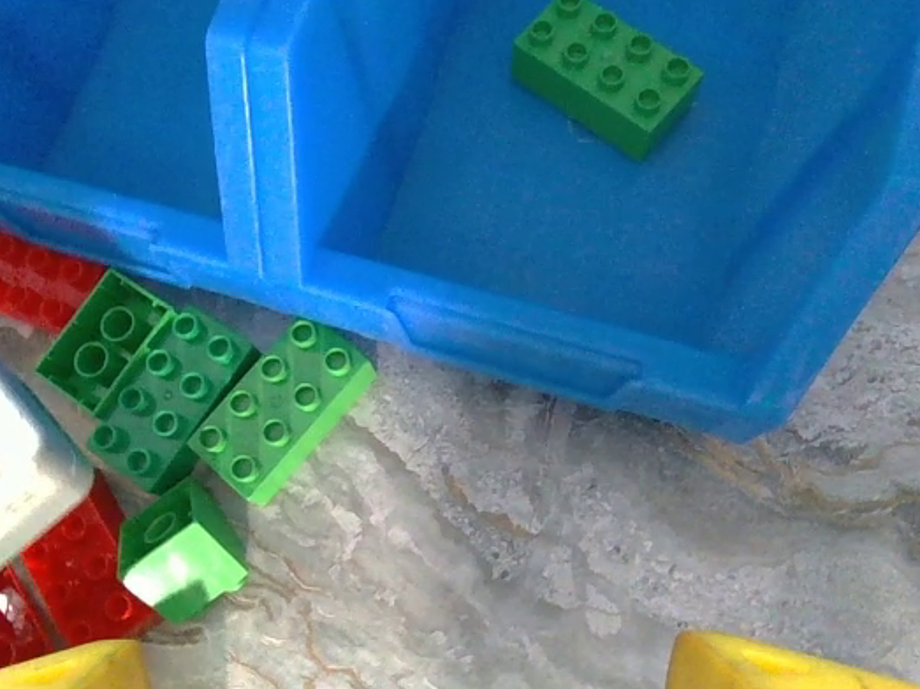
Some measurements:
Which side of the green brick at (178, 551) is the inner side, facing the green lego at (581, 58), in the image, right or left?
=> right
Wiping the photo from its right edge toward its left edge, which gets reached sooner, the green brick at (178, 551) or the green lego at (581, 58)?
=> the green lego
